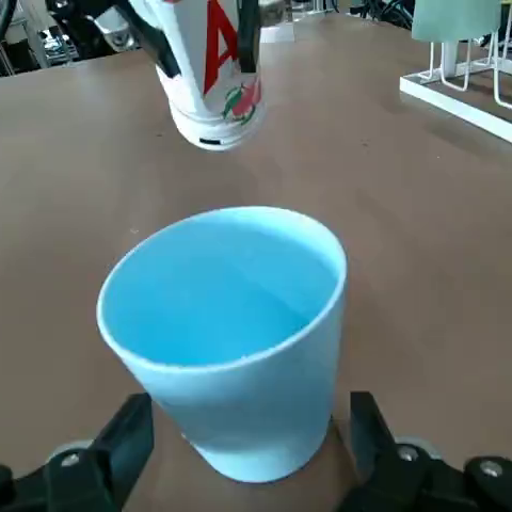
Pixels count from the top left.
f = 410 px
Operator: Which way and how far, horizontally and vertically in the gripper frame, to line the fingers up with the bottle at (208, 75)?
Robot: The alignment correction needed for the bottle at (208, 75) in the end effector's frame is 2.2 centimeters left and 13.3 centimeters up.
